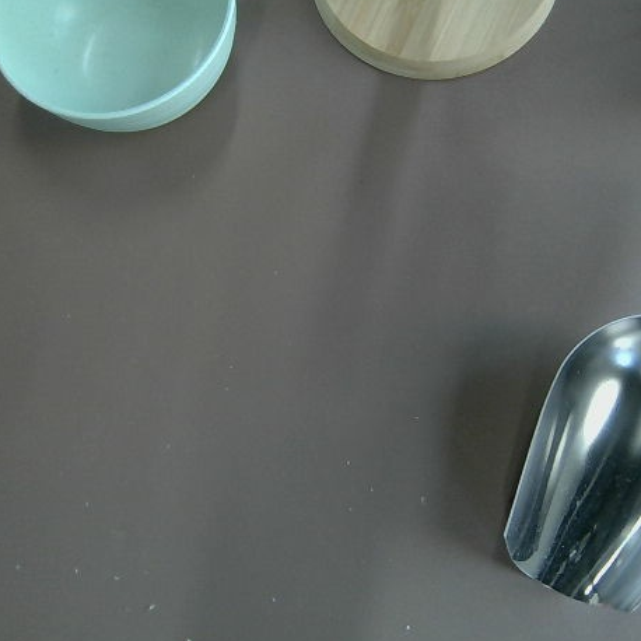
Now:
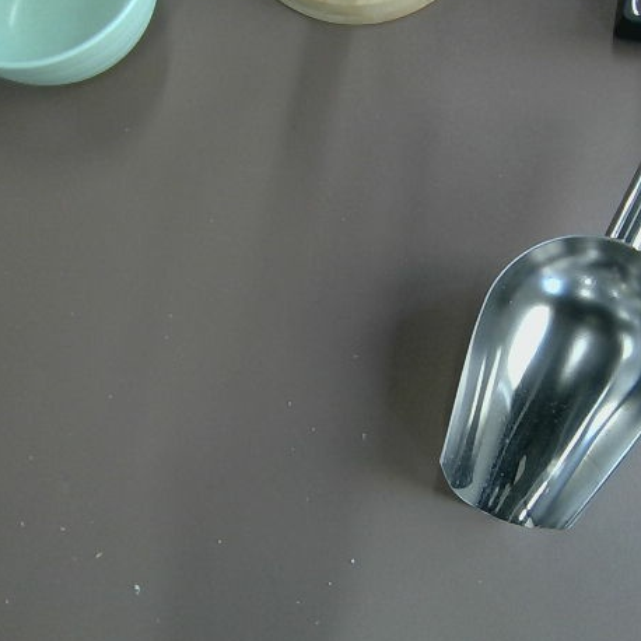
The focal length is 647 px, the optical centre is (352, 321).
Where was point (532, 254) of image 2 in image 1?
[607, 328]
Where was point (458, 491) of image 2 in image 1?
[519, 563]
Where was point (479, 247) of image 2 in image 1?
[545, 311]
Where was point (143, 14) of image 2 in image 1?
[218, 65]
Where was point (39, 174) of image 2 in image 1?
[105, 217]
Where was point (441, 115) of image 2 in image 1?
[511, 175]
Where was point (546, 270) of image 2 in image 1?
[618, 343]
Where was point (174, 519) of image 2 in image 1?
[228, 575]
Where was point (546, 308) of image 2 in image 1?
[616, 381]
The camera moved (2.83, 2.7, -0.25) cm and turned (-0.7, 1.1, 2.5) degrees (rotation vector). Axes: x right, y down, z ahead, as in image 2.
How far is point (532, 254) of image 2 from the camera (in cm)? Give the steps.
In image 1: (607, 328)
Lens distortion: small
Corrected for the turn = (607, 328) rotated by (0.7, -1.1, -2.5) degrees = (593, 309)
Disparity in x = 593 − 532 = 61 px
Pixels from centre = 593 − 352 = 241 px
Depth = (focal length × move right − pixels from centre × move ahead) ÷ disparity = (647 × 2.83 − 241 × (-0.25)) ÷ 61 = (1831.01 − (-60.25)) ÷ 61 = 1891.26 ÷ 61 = 31.0 cm
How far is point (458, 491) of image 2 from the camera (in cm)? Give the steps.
In image 1: (519, 563)
Lens distortion: small
Corrected for the turn = (519, 563) rotated by (0.7, -1.1, -2.5) degrees = (515, 546)
Disparity in x = 515 − 458 = 57 px
Pixels from centre = 515 − 352 = 163 px
Depth = (focal length × move right − pixels from centre × move ahead) ÷ disparity = (647 × 2.83 − 163 × (-0.25)) ÷ 57 = (1831.01 − (-40.75)) ÷ 57 = 1871.76 ÷ 57 = 32.8 cm
